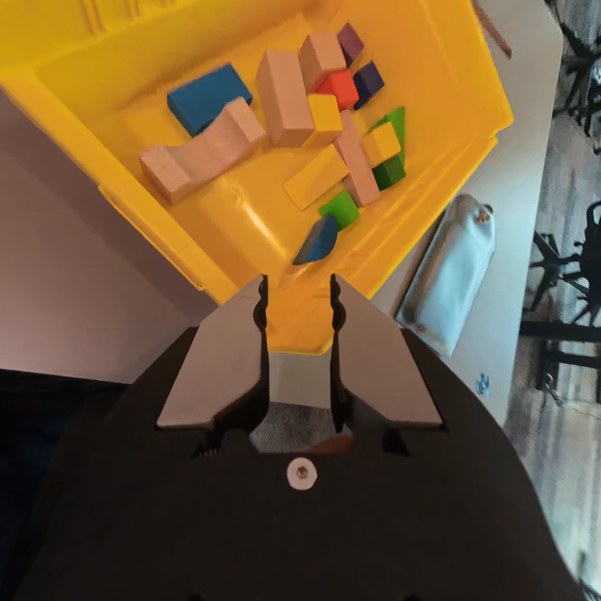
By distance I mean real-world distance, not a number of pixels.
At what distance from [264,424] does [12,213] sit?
86.9cm

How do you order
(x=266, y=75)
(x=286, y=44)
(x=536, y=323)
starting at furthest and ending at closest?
(x=536, y=323) → (x=286, y=44) → (x=266, y=75)

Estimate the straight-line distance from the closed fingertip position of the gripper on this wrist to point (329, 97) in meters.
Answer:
0.18

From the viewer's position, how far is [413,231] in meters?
0.19

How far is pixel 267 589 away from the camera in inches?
1.45

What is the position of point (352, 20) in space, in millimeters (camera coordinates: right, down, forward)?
(50, -268, 241)

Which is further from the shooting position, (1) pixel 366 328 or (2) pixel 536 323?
(2) pixel 536 323

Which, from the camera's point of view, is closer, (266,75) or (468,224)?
(266,75)

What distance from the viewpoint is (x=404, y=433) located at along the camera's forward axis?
61mm

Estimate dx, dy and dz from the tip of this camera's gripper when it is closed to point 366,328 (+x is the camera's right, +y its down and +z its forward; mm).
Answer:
(25, 25, -59)

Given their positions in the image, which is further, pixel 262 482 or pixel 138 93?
pixel 138 93

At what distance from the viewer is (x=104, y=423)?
0.202ft

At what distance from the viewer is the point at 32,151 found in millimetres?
165

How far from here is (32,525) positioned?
220 millimetres

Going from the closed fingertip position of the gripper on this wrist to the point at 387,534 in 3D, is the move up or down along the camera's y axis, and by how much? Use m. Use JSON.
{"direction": "down", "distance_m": 0.053}

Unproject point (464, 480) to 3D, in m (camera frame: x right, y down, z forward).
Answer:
(0.034, 0.037, 0.052)

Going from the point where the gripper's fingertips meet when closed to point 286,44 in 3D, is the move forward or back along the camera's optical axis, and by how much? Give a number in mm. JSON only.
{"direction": "forward", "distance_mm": 84}

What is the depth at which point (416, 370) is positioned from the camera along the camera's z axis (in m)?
0.08

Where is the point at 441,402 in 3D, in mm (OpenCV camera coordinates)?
(38, 27, 68)

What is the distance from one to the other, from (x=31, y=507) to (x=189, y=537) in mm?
328

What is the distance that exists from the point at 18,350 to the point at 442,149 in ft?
1.30

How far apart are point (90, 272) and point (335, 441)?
200mm

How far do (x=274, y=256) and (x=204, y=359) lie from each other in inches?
6.47

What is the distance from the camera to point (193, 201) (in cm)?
20.3

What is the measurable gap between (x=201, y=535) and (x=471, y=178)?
1.545 ft

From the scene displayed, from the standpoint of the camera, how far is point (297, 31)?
0.24 meters

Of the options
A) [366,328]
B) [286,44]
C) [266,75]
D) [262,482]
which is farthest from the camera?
[286,44]
